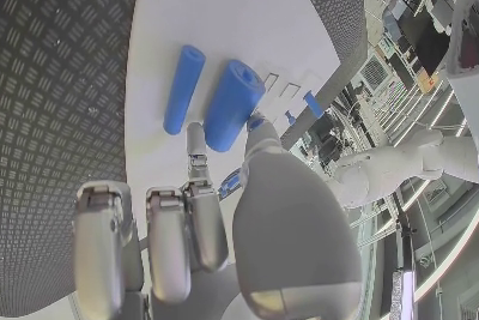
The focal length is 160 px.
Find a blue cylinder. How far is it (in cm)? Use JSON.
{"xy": [191, 61], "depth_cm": 7.8}
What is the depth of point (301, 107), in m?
0.327
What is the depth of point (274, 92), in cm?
18.4
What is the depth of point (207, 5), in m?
0.071
